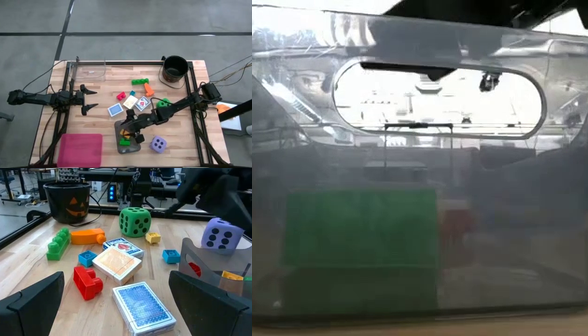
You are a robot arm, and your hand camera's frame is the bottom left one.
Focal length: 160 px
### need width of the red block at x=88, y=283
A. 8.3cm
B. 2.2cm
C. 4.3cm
C. 4.3cm

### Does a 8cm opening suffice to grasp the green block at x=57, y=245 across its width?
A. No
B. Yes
B. Yes

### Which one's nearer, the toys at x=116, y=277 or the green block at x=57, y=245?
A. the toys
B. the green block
A. the toys

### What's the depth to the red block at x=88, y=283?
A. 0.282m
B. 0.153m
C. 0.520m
A. 0.282m

